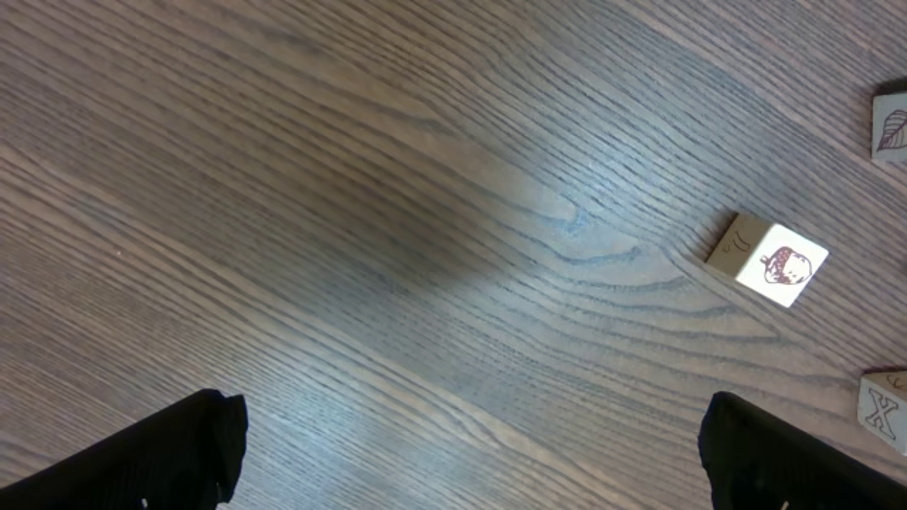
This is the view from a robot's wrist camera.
Could you tell me how far to the left or right the cube at (763, 255) is from the fingers? Measure in centimetres. -> right 14 centimeters
Could you tell me how far to the left or right the face drawing at (788, 268) is from the fingers? Measure in centimetres. -> right 15 centimeters
The face drawing at (788, 268): how far in front of the fingers, along the direction the hand points? Measure in centimetres. -> roughly 11 centimeters
Along the gripper's forward direction, how far do the fingertips have left to the cube at (763, 255)? Measure in centimetres. -> roughly 11 centimeters
